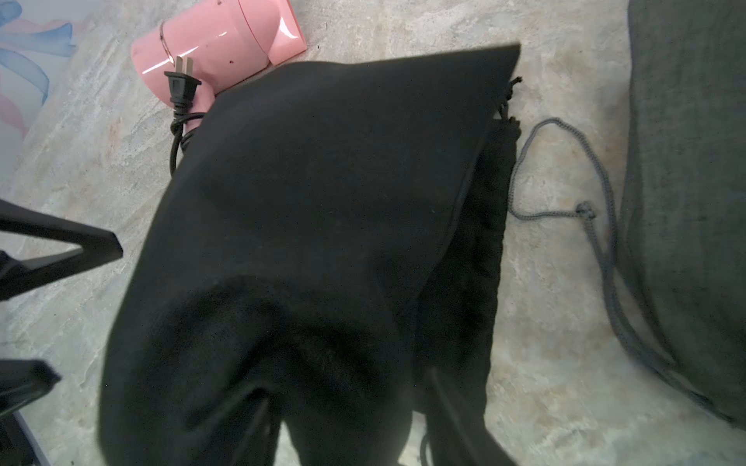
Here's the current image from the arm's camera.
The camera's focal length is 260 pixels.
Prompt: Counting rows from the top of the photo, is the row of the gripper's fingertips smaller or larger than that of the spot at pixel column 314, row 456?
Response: smaller

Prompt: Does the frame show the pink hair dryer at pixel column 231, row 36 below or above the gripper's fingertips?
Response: above

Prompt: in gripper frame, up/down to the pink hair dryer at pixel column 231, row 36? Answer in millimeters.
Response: 130 up

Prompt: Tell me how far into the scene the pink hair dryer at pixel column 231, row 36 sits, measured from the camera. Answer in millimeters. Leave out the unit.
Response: 231

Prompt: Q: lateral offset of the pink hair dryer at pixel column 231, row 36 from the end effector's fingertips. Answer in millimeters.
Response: 113 to the left

